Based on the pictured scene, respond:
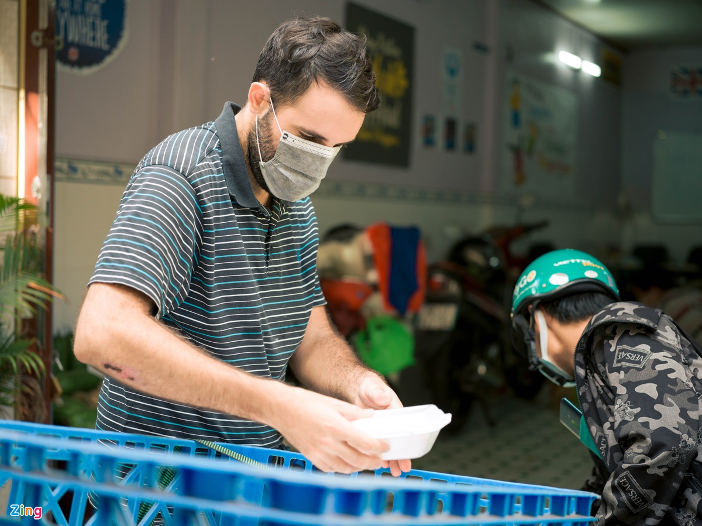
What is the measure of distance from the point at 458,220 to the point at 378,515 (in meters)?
5.67

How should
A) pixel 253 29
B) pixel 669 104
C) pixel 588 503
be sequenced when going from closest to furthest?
pixel 588 503 → pixel 253 29 → pixel 669 104

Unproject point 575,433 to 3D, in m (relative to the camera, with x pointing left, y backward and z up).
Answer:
(-0.50, -1.51, -0.38)

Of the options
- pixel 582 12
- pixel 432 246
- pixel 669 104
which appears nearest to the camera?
pixel 432 246

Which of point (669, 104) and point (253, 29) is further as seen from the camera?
point (669, 104)

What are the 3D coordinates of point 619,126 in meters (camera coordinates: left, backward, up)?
(-3.95, -10.01, 2.02)

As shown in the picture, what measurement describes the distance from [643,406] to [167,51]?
2909 mm

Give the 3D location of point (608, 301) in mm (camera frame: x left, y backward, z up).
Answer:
(-621, -1641, -92)

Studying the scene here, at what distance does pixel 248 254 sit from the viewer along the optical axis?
1.31m

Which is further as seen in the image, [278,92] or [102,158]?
[102,158]

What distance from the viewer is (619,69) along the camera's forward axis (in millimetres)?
9891

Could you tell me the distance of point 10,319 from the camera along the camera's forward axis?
275cm

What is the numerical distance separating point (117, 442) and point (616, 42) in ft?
32.4

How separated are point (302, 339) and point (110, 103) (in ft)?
7.35

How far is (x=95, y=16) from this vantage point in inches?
126

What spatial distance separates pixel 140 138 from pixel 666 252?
787cm

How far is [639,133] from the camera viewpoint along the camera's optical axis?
9.98 metres

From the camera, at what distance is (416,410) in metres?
1.04

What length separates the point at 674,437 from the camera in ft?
4.12

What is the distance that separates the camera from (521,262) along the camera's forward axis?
595 centimetres

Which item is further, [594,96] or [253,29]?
[594,96]

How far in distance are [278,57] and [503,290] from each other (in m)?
4.69

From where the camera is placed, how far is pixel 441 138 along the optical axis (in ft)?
19.4
